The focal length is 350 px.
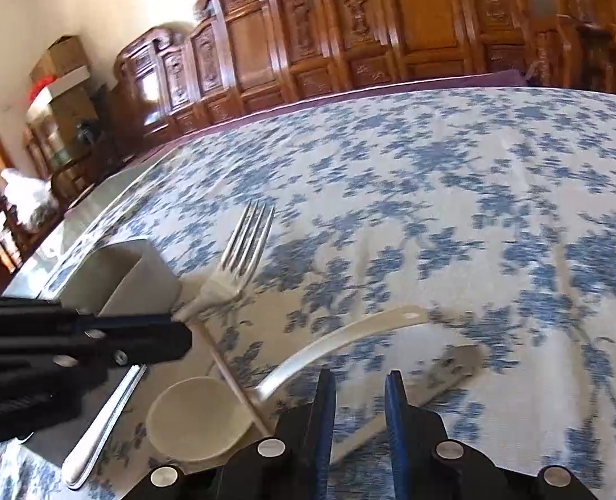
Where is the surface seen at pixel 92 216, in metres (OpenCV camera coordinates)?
(-0.514, -0.096, 0.718)

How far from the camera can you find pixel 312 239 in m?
0.30

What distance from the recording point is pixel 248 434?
0.17 m

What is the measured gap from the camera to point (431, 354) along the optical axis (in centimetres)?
17.4

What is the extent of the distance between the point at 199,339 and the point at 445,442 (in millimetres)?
212

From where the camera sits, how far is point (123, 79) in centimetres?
167.4

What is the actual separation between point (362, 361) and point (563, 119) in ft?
1.39

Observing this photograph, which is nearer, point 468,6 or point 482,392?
point 482,392

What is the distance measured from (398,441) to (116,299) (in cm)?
23.7

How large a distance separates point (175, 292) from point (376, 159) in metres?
0.25

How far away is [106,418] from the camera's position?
0.22m

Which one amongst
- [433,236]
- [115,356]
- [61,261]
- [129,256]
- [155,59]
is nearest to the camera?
[115,356]

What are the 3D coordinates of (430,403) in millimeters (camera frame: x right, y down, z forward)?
(59, 75, 153)

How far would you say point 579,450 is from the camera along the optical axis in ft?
0.33

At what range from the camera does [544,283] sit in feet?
0.59

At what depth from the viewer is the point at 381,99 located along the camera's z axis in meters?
0.58

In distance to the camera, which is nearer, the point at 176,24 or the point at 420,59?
the point at 420,59

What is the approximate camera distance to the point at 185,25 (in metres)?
1.40

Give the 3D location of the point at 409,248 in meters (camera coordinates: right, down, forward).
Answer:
(0.073, -0.002, 0.248)

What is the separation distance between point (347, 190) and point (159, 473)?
31.0 cm

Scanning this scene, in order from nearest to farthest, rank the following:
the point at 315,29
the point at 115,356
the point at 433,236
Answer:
1. the point at 115,356
2. the point at 433,236
3. the point at 315,29

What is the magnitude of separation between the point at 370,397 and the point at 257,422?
61 mm

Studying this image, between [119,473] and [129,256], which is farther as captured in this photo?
[129,256]
